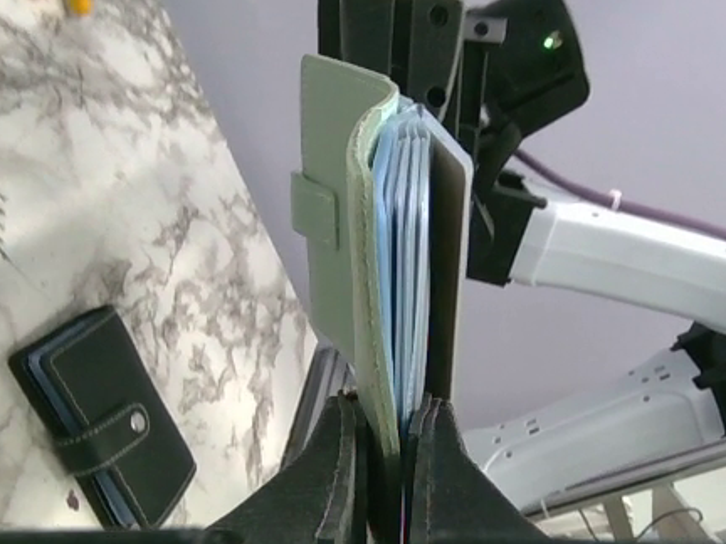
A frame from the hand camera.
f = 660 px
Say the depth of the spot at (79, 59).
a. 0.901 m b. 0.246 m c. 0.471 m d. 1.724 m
c.
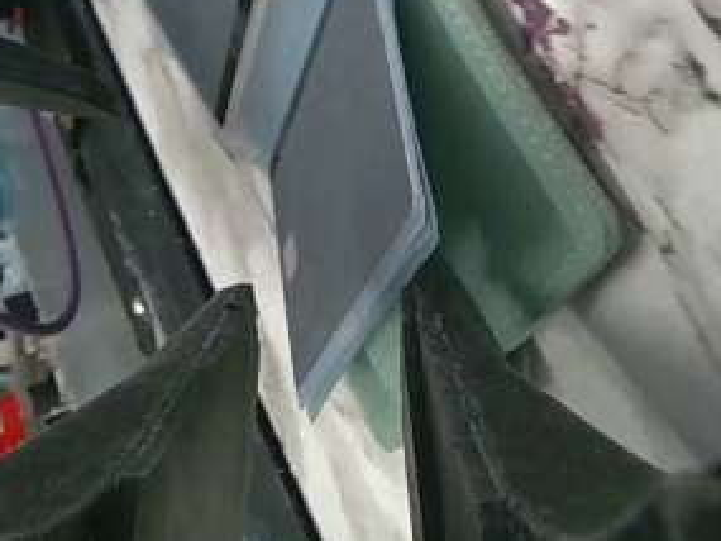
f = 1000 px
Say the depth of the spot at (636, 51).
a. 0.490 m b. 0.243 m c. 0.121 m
c.
